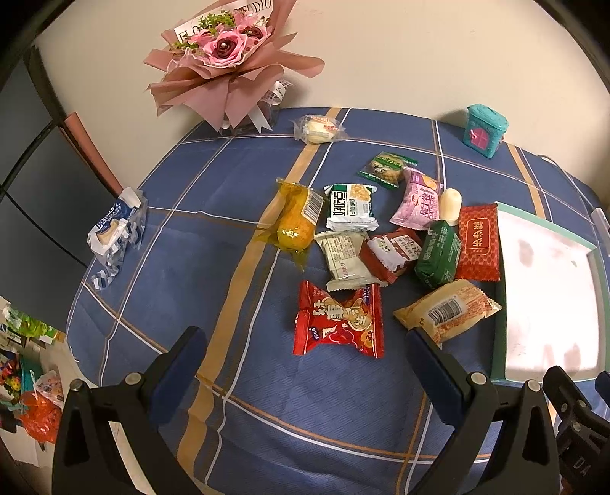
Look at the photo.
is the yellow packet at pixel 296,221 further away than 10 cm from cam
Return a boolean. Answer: true
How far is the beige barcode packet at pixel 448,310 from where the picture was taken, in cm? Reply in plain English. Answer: Estimated at 17.3 cm.
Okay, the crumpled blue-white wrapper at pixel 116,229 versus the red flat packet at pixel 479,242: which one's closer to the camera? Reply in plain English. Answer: The red flat packet is closer to the camera.
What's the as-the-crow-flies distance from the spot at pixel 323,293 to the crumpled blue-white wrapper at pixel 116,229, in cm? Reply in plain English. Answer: I'd say 39.5 cm.
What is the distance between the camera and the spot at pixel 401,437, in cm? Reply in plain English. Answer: About 15.9 cm.
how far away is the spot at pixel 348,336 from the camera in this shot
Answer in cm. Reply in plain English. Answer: Maybe 20.1 cm.
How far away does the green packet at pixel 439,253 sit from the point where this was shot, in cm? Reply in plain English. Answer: The camera is 20.6 cm from the green packet at pixel 439,253.
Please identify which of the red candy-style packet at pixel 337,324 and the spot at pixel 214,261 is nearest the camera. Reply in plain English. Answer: I'd say the red candy-style packet at pixel 337,324.
